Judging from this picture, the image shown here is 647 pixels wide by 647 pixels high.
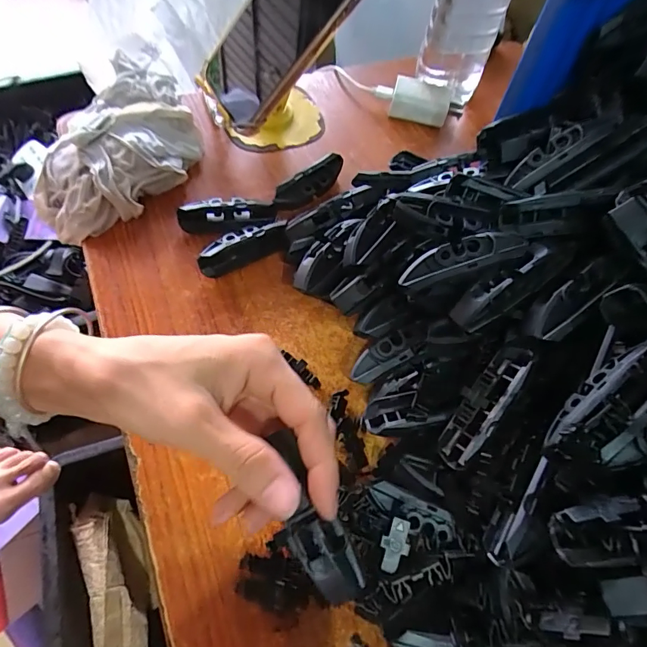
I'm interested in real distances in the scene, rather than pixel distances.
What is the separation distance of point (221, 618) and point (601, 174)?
12.57 inches

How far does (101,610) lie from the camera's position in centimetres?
48.0

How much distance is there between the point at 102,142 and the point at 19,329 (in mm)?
182

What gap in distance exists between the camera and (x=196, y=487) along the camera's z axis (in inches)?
9.93

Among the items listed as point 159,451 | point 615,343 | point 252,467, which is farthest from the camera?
point 159,451

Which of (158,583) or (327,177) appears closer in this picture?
(158,583)

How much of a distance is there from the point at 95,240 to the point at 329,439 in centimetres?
24.4

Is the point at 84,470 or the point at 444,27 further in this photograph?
the point at 84,470

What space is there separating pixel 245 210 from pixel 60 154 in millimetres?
147

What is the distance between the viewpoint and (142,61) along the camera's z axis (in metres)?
0.39

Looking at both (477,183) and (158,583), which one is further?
(477,183)

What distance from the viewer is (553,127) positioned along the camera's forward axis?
290 mm

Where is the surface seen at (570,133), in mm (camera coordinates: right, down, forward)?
(151, -117, 275)

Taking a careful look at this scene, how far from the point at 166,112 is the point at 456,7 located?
0.26 metres

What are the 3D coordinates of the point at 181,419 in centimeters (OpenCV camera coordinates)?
(-5.5, 3.7, 17.5)

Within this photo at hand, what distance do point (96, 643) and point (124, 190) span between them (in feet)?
1.53

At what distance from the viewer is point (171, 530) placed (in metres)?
0.24

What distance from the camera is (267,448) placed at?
0.591 feet

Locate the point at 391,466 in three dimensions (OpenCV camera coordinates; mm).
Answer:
(39, 82, 258)

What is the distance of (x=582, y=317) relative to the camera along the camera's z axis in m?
0.23

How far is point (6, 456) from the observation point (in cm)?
44.4

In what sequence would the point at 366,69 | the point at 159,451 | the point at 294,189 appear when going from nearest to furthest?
1. the point at 159,451
2. the point at 294,189
3. the point at 366,69

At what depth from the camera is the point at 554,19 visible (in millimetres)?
275
